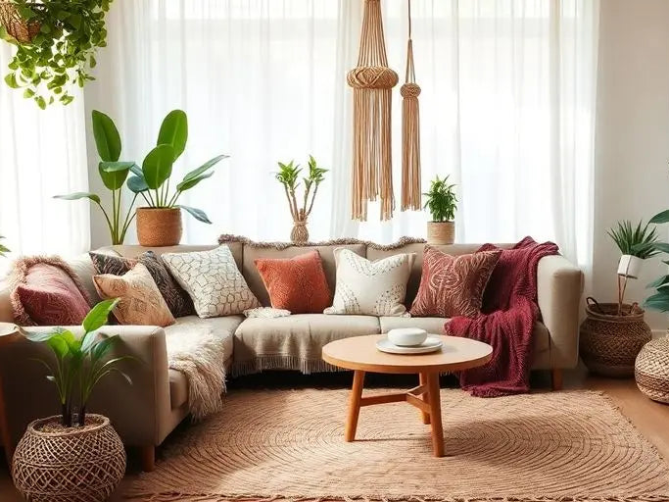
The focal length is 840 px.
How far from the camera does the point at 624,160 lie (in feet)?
17.3

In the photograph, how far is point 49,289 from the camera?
350 cm

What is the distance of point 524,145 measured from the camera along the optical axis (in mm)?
5210

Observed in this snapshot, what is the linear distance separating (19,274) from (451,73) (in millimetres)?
2855

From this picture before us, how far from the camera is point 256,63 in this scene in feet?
17.3

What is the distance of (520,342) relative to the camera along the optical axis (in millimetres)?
4212

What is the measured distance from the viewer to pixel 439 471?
308 centimetres

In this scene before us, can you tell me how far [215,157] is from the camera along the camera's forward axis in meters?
5.23

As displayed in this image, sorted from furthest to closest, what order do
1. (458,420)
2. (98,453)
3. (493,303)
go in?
1. (493,303)
2. (458,420)
3. (98,453)

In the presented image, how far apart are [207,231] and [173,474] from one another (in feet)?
8.01

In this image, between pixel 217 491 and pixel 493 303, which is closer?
pixel 217 491

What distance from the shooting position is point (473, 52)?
17.0ft

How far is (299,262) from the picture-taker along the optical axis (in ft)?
15.6

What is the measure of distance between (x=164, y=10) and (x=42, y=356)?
287cm

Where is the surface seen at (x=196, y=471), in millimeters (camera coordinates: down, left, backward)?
(815, 511, -3146)

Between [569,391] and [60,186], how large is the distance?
2.94 m

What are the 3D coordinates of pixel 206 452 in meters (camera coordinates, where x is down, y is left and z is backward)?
(0.79, 0.51, -3.35)

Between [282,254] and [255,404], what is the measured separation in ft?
3.77

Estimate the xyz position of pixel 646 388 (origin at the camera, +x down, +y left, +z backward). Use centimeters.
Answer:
(67, -153, -406)

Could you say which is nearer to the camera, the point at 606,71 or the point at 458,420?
the point at 458,420

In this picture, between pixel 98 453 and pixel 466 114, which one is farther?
pixel 466 114

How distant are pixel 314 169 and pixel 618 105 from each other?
1.97 meters

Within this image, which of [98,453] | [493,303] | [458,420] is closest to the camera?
[98,453]
